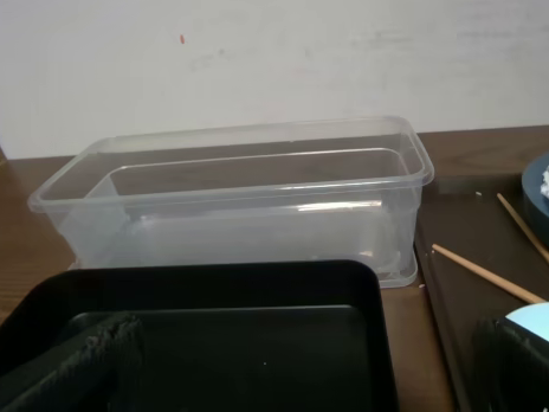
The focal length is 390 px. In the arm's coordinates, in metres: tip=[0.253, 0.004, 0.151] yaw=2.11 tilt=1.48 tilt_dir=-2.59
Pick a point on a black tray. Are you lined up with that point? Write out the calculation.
Black tray: pixel (266, 334)
Going straight down, the gripper lands: below the image
Error right in the image ≈ -0.042 m
Error up in the image ≈ 0.134 m
Image right, in the arm's axes = (cos(yaw), sin(yaw)) = (cos(2.11), sin(2.11)) = (-0.513, 0.858)
Image up, in the arm's axes = (-sin(yaw), cos(yaw)) = (-0.858, -0.513)
Move = error right * image right + error up * image up = -0.042 * (-0.513, 0.858) + 0.134 * (-0.858, -0.513) = (-0.093, -0.105) m
New position = tip + move = (0.253, 0.004) + (-0.093, -0.105) = (0.160, -0.101) m
Length of the move = sqrt((-0.093)^2 + (-0.105)^2) = 0.140 m
Lined up (within 0.02 m)? 0.140 >= 0.02, so no
